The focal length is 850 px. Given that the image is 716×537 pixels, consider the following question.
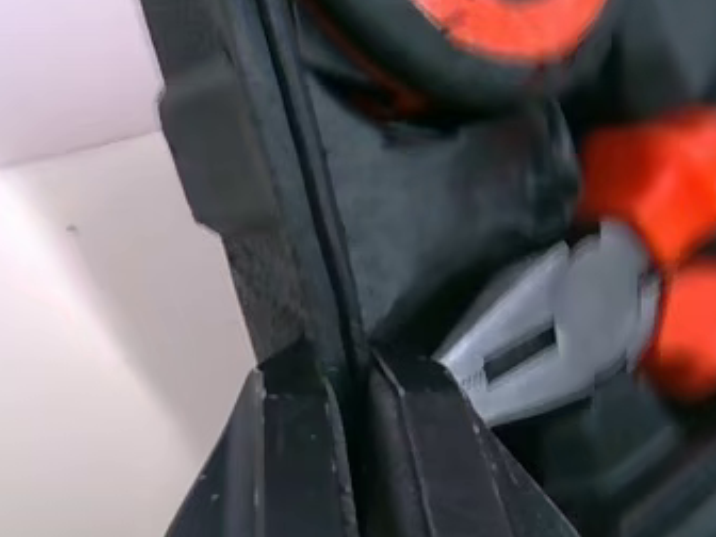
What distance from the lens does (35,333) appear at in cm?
15.9

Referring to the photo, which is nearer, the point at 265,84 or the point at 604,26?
the point at 265,84

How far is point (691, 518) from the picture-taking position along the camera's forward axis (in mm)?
130

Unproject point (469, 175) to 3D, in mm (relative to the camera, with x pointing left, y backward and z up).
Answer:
(-15, -120, 13)

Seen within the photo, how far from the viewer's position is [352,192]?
108 mm

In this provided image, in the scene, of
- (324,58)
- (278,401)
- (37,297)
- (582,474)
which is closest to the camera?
(278,401)

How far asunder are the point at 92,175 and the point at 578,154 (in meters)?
0.117

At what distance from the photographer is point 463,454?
0.243 feet

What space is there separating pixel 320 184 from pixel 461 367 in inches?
1.31

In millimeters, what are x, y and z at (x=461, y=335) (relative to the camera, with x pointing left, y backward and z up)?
(-13, -112, -9)

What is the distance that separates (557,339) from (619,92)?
0.146ft

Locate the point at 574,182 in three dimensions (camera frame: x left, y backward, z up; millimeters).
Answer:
(-33, -133, 13)

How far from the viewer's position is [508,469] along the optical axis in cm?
7.5

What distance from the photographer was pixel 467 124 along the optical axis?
0.119 meters

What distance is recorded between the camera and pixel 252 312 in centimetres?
10.3

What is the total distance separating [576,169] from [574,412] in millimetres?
37

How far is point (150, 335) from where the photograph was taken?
0.165 meters

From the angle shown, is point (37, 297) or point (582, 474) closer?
point (582, 474)

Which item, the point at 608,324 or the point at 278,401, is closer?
the point at 278,401

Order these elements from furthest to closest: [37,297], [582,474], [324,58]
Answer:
[37,297], [582,474], [324,58]

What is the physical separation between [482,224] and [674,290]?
36 mm

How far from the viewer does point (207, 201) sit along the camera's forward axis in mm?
99
